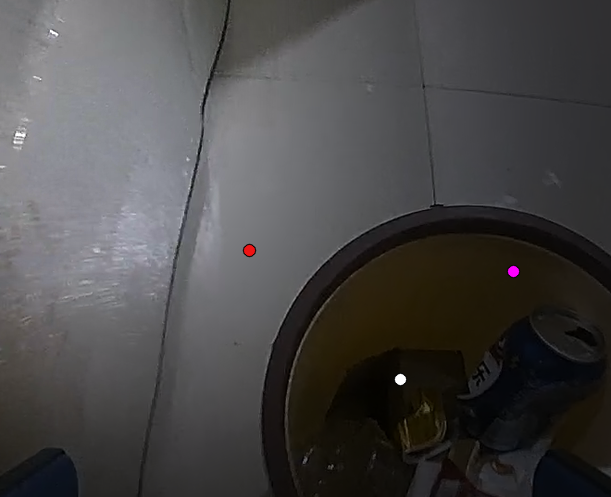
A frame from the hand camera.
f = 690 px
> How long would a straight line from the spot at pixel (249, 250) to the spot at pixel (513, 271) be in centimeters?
approx. 31.4 cm
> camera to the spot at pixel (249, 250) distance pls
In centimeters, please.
approx. 67.4 cm
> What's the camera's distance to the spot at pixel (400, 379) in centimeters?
approx. 48.5 cm
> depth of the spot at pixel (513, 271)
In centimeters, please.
approx. 42.0 cm
